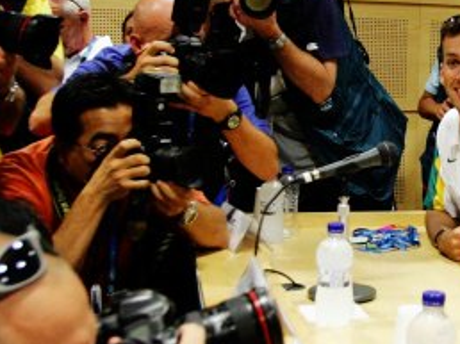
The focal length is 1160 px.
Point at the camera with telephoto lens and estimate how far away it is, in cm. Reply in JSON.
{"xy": [161, 327], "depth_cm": 123.0}
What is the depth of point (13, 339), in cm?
114.2
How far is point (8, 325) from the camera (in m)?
1.142
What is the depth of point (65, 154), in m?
2.149
